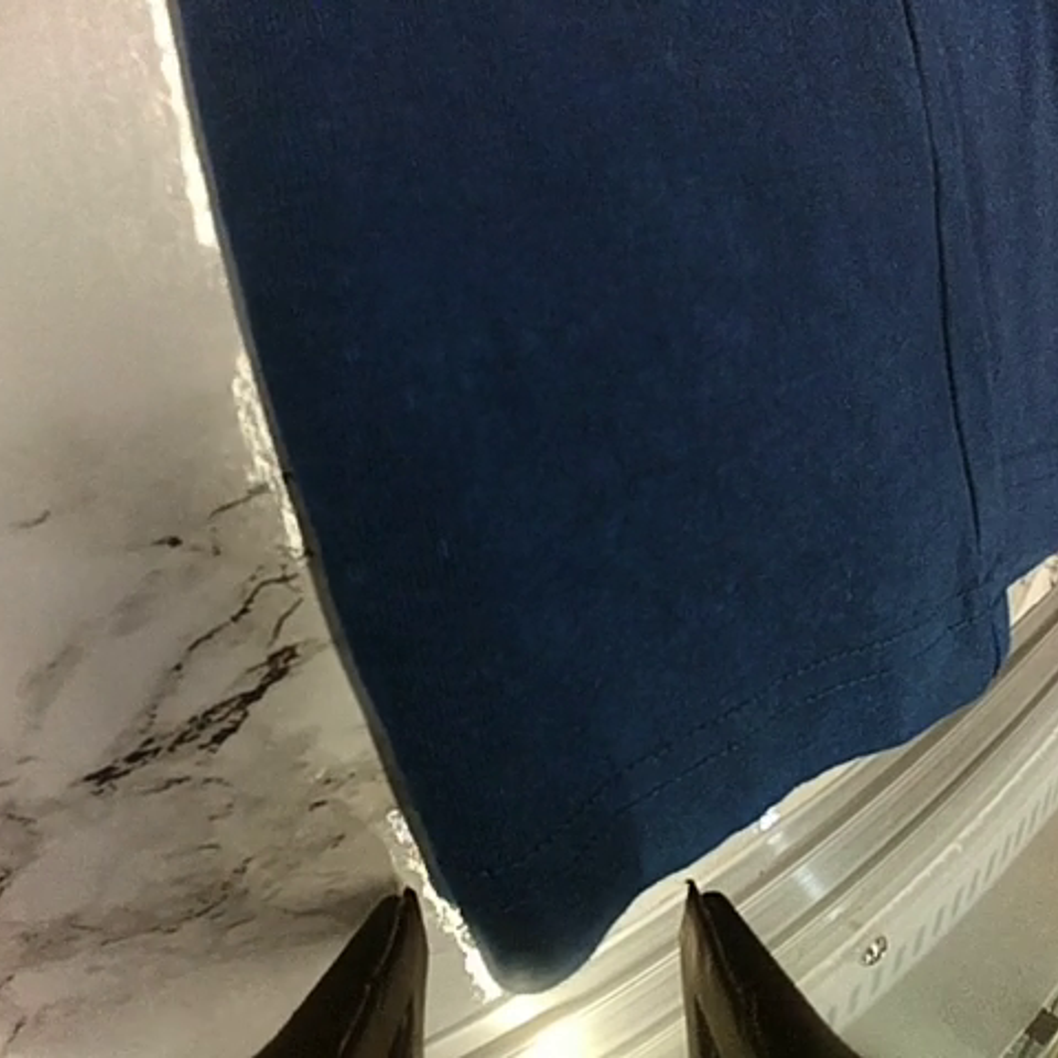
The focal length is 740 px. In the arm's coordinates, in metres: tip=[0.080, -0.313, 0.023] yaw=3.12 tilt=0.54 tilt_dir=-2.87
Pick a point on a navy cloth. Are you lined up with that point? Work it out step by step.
Navy cloth: pixel (688, 331)
Spot straight below the gripper: (518, 887)
Gap right in the picture ~ 0.028 m
Gap up in the picture ~ 0.077 m
Picture right, in the arm's axes = (cos(yaw), sin(yaw)) = (cos(3.12), sin(3.12)) = (-1.000, 0.022)
Picture up, in the arm's axes = (-sin(yaw), cos(yaw)) = (-0.022, -1.000)
Move = gap right * picture right + gap up * picture up = 0.028 * (-1.000, 0.022) + 0.077 * (-0.022, -1.000) = (-0.030, -0.076) m
Goal = tip + move = (0.080, -0.313) + (-0.030, -0.076) = (0.050, -0.389) m
Distance to move = sqrt((-0.030)**2 + (-0.076)**2) = 0.082 m
Lined up (within 0.02 m)? 0.082 >= 0.02, so no
